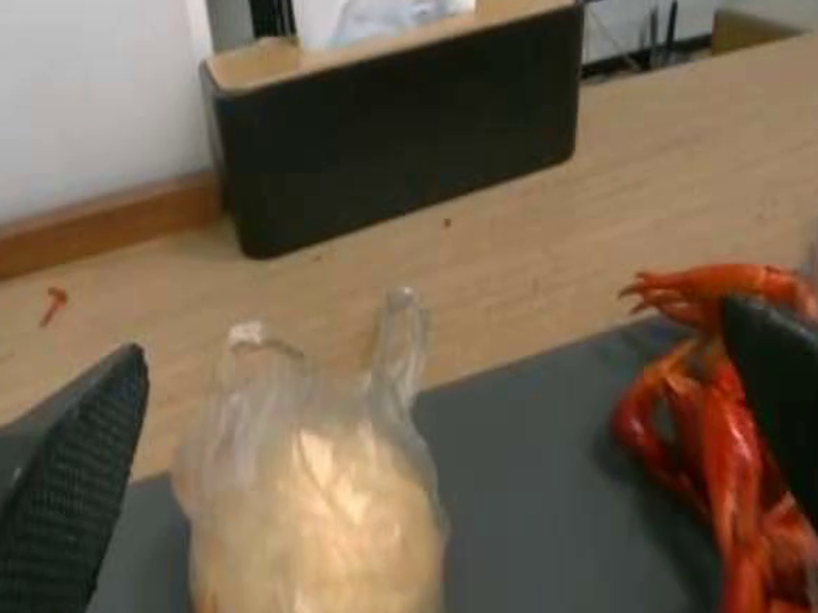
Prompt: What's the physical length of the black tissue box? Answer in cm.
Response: approx. 21.9 centimeters

